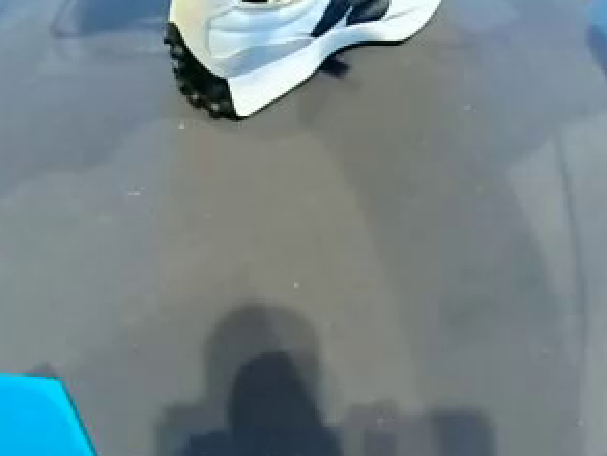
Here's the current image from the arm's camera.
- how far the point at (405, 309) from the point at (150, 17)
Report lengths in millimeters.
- Roughly 335 millimeters.
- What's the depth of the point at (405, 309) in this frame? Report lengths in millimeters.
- Its depth is about 274 millimeters.
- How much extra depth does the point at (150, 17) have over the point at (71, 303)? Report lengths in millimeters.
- By about 93 millimeters.
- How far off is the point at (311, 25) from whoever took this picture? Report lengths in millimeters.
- Close to 281 millimeters.
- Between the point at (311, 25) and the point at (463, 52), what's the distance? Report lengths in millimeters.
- 158 millimeters or so.
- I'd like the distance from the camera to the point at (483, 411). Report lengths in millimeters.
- Close to 252 millimeters.
